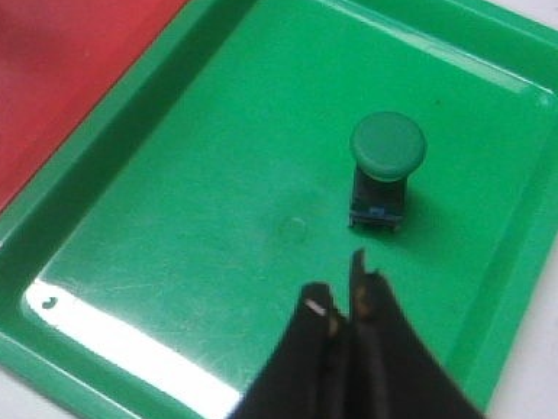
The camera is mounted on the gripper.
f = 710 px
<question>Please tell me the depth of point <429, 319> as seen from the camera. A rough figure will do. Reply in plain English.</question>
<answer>In this image, the depth of point <429, 319> is roughly 39 centimeters.</answer>
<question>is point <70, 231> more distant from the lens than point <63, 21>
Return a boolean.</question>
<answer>false</answer>
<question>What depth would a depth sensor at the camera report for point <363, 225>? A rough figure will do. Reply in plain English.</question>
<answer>Along the camera's viewing axis, point <363, 225> is 41 centimeters out.</answer>
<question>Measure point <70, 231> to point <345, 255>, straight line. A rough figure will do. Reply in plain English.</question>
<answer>In the real scene, point <70, 231> and point <345, 255> are separated by 15 centimeters, point to point.</answer>
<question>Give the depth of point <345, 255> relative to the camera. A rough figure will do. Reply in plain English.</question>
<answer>The z-distance from the camera to point <345, 255> is 40 centimeters.</answer>
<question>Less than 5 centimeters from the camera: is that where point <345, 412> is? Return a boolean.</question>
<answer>false</answer>
